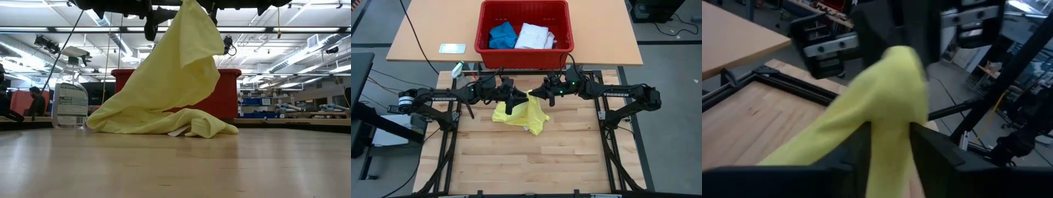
[INFO] the hanging cloth at (x=891, y=110) vert. offset from the gripper's centerline, wrist cam (m; positive means up): +0.016
[INFO] end effector lateral offset to the hanging cloth at (x=891, y=110) (m; positive means right): -0.003
